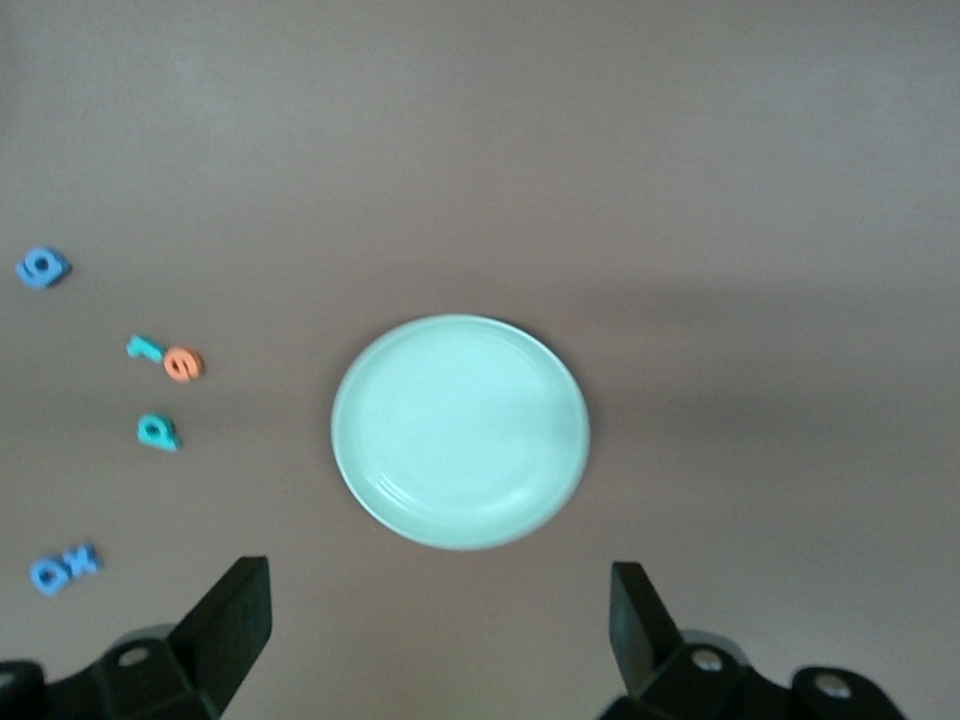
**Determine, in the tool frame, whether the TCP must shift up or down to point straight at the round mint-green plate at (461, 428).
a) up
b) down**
b) down

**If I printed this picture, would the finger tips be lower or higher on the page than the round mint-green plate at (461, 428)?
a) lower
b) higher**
a) lower

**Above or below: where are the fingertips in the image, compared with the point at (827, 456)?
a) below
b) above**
a) below

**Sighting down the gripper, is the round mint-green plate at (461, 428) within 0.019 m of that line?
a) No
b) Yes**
a) No

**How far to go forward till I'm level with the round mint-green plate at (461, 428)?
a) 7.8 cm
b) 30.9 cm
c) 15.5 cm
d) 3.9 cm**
b) 30.9 cm

